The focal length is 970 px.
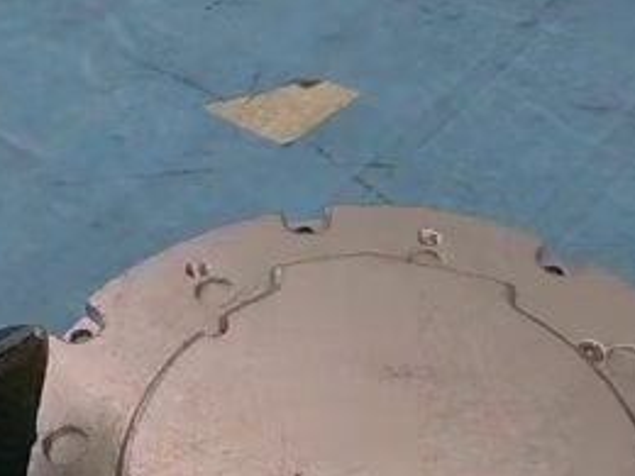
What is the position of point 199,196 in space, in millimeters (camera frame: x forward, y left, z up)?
(214, 26, 9)

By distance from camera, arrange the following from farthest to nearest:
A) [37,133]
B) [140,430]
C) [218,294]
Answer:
1. [37,133]
2. [218,294]
3. [140,430]

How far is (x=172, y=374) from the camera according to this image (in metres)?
0.103

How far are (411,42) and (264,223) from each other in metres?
0.132

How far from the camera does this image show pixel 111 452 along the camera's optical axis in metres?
0.101

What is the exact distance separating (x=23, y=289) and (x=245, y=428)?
4.53 inches

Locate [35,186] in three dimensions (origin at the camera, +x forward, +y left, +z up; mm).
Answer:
(223, 66, 12)

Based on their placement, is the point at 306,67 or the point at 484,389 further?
the point at 306,67

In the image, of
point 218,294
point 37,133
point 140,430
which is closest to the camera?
point 140,430

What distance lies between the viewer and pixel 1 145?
0.772ft

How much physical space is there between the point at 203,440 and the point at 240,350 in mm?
13

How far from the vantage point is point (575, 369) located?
0.338 ft

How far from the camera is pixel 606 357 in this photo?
112 millimetres

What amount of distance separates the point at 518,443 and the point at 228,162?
13.7 cm

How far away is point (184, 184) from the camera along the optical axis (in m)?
0.218

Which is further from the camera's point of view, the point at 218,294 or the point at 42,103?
the point at 42,103

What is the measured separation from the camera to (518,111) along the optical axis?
222 millimetres

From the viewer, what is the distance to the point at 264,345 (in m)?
0.106

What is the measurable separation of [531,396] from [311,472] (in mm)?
24

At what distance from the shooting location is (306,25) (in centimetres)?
25.9

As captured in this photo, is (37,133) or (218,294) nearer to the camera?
(218,294)

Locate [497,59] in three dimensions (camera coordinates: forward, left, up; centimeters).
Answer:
(23.7, -4.3, 4.3)
